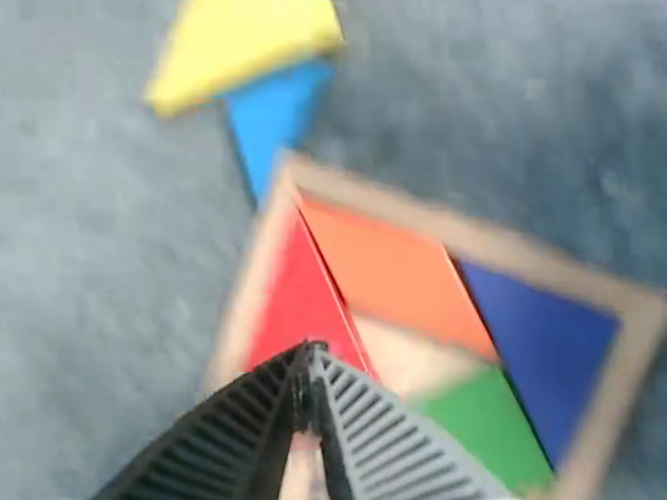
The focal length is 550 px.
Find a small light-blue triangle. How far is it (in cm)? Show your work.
Location: (276, 118)
Edge pixels: (229, 93), (302, 139)
Size in pixels = √((302 − 229)² + (139 − 93)²) = 86 px
Physical size ≈ 3.0 cm
Depth = focal length × physical size ÷ size in pixels = 550 × 3.0 ÷ 86 = 19.2 cm
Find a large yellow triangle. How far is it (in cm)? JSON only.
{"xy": [246, 37], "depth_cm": 18.6}
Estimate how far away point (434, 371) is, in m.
0.18
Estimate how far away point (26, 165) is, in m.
0.22
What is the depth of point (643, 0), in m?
0.16
